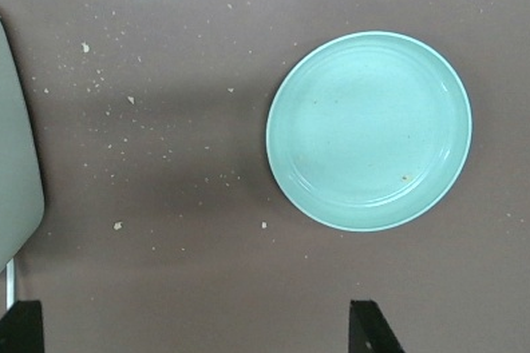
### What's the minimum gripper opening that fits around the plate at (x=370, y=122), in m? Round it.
0.20m or so.

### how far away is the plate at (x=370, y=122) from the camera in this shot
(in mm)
Around 513mm.

